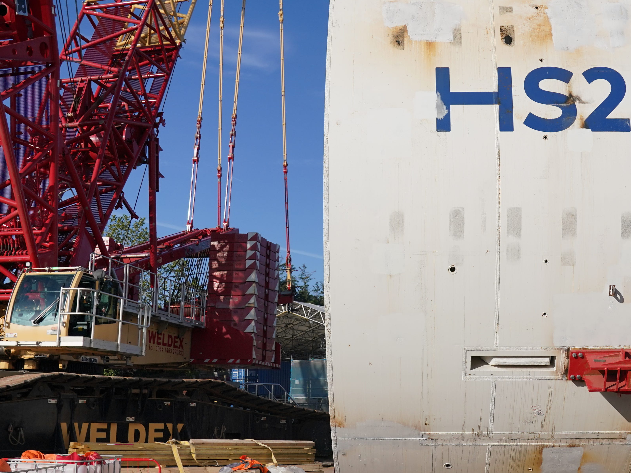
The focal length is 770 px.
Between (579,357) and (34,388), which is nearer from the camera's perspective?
(579,357)

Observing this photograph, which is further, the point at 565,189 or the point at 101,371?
the point at 101,371

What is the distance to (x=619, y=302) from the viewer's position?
258 inches

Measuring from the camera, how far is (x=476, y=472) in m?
7.02

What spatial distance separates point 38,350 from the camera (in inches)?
722

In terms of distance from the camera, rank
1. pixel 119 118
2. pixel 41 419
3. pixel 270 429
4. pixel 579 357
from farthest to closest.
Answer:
pixel 119 118 → pixel 270 429 → pixel 41 419 → pixel 579 357

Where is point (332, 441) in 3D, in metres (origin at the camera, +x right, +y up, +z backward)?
(0.19, -2.29, -8.54)

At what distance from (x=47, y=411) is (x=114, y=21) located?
16.9 meters

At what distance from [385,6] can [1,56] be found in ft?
58.9

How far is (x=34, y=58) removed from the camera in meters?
22.7

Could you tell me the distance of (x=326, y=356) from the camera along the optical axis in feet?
21.5

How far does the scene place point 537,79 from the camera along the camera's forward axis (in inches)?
271

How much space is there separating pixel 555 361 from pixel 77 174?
68.8ft

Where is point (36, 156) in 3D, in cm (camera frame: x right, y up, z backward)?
(-824, 238, -2388)

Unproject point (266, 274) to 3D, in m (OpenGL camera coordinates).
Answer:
(-1.88, -1.50, -30.34)

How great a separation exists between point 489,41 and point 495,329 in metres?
2.68

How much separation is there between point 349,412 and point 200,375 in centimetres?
2855

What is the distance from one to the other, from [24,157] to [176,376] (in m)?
9.69

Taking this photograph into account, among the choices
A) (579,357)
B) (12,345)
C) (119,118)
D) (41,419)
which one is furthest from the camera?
(119,118)

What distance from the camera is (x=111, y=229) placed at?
204 ft

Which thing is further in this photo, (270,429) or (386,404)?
(270,429)

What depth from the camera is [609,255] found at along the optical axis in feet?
21.5

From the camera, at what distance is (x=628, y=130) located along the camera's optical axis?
6.66 meters
